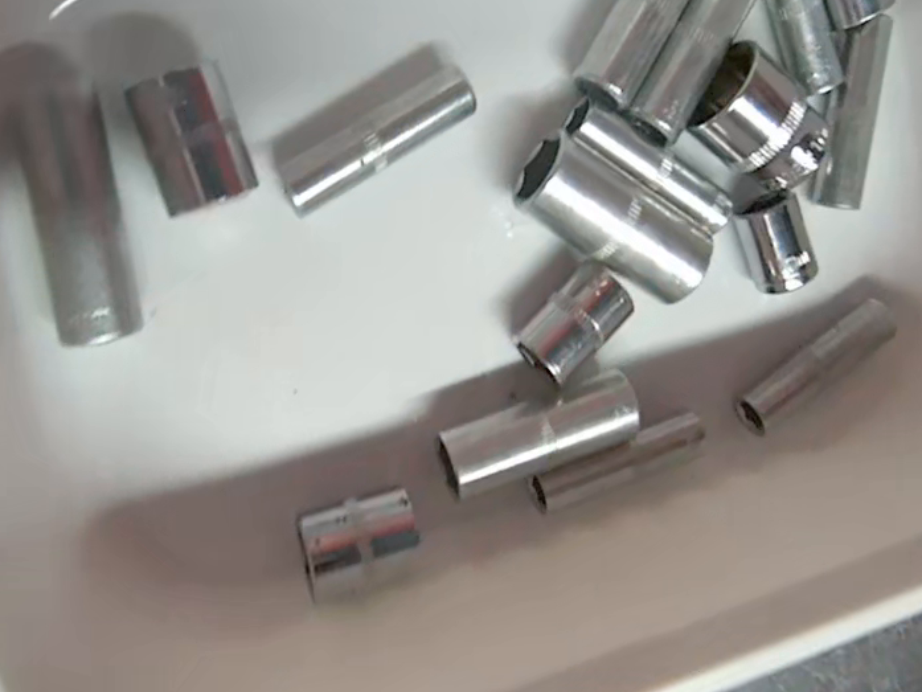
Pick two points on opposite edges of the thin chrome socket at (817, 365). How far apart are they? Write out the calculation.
Real size ≈ 4.9 cm
Opposite edges: (745, 422), (888, 311)
Size in pixels = √((888 − 745)² + (422 − 311)²) = 181 px
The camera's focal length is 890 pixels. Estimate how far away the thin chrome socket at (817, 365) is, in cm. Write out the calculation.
Distance = focal length × real size / size in pixels = 890 × 4.9 / 181 = 24.1 cm
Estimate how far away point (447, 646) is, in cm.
18.7
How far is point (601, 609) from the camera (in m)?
0.191
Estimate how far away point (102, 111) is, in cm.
18.7
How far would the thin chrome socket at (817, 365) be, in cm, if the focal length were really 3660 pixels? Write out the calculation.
Distance = focal length × real size / size in pixels = 3660 × 4.9 / 181 = 99.1 cm
